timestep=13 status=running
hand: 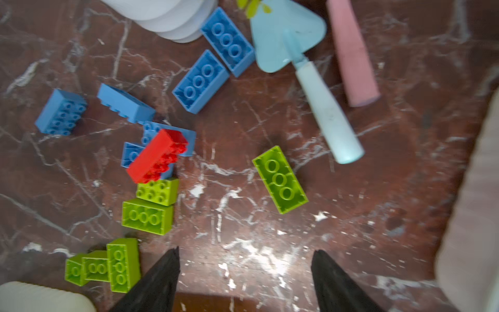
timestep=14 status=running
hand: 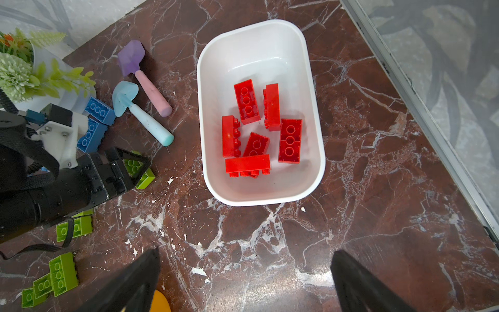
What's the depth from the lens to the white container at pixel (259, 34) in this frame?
0.272 m, roughly.
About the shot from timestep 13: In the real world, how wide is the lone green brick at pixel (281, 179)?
roughly 0.033 m
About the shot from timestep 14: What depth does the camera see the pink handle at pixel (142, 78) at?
The pink handle at pixel (142, 78) sits about 0.345 m away.
